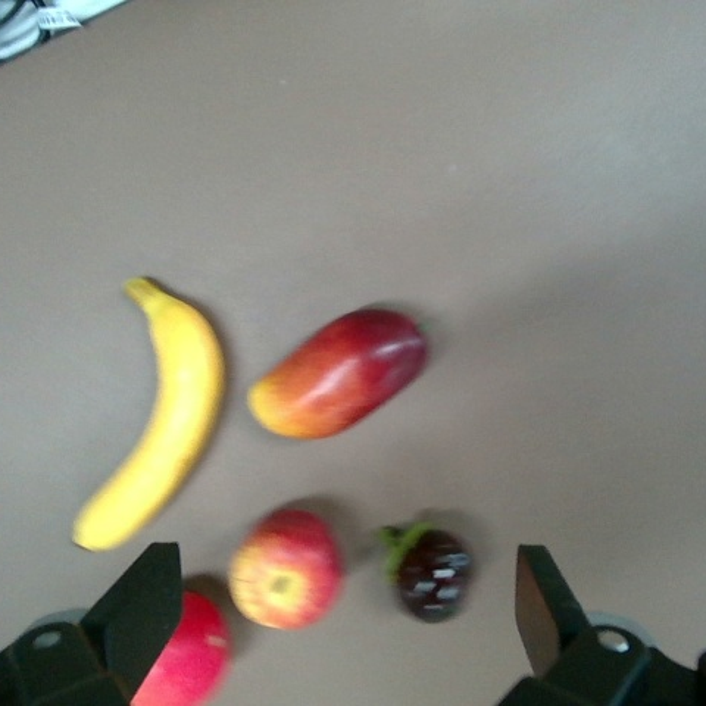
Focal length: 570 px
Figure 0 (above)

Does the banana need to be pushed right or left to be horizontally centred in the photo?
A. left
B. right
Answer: B
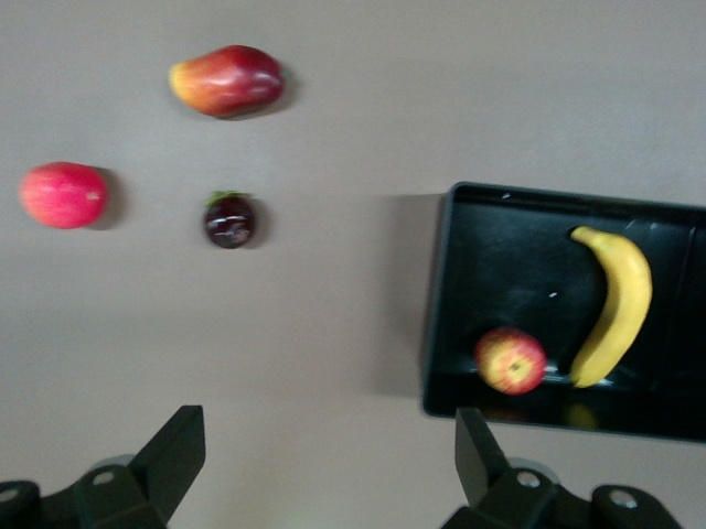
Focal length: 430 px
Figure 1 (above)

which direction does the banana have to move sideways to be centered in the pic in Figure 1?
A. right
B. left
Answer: B
